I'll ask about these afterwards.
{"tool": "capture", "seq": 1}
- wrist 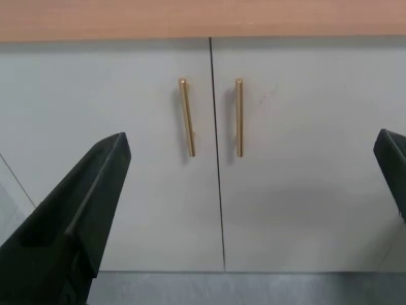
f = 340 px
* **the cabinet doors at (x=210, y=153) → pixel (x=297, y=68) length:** 224 mm
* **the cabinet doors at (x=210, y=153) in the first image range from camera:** 633 mm
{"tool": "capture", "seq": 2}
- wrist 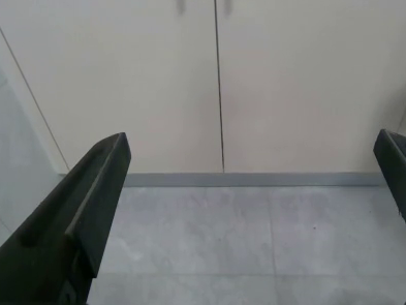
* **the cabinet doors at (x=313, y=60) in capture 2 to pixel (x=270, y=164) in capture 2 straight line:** 307 mm
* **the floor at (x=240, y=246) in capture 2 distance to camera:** 888 mm
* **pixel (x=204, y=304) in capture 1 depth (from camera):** 1005 mm
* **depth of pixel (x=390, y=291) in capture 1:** 970 mm
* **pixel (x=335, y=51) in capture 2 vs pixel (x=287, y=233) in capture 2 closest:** pixel (x=335, y=51) in capture 2
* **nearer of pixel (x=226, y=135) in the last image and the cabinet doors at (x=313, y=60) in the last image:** the cabinet doors at (x=313, y=60) in the last image
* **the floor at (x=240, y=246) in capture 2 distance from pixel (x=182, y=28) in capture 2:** 553 mm
